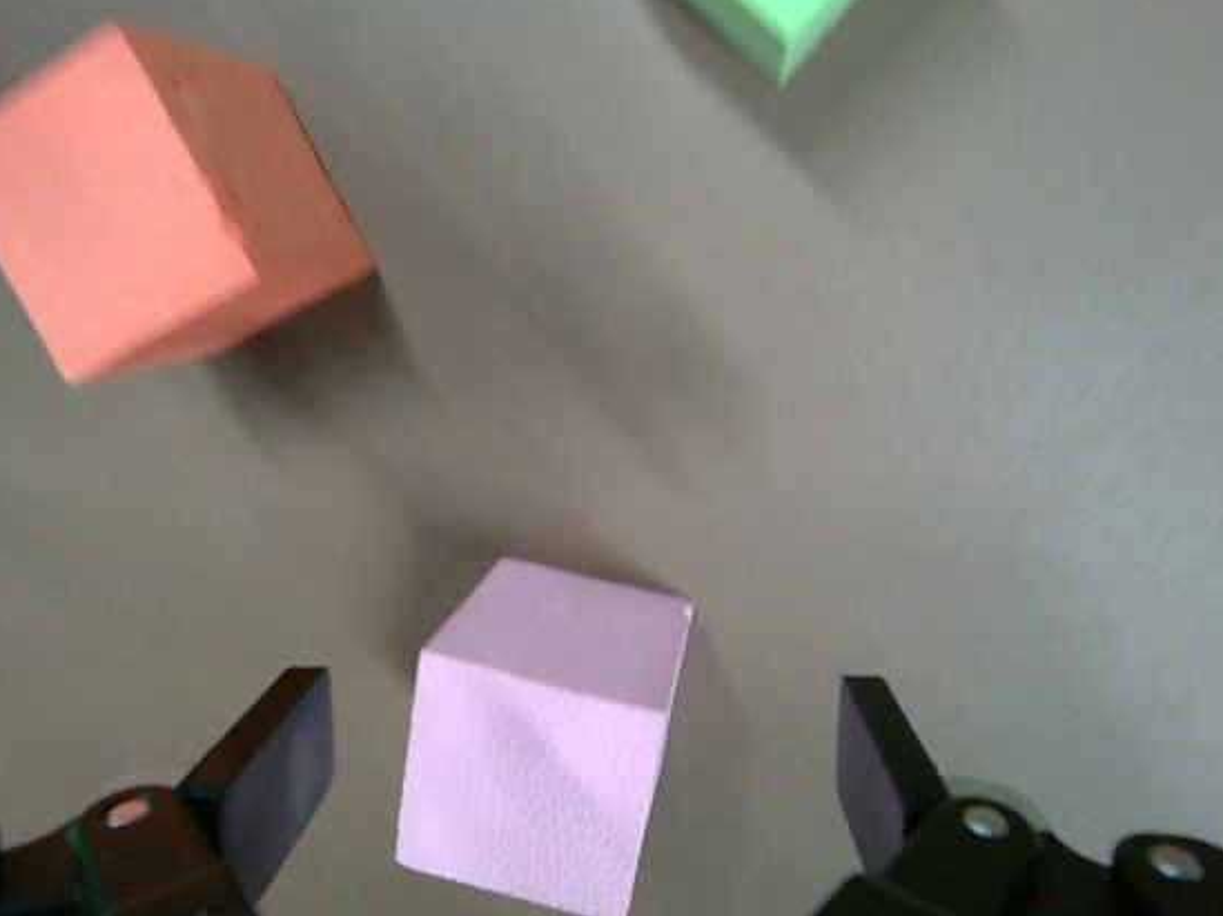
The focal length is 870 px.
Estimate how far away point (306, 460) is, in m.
0.264
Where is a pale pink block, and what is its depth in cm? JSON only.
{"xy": [544, 734], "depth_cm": 20.0}
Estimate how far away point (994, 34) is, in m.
0.214
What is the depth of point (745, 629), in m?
0.256
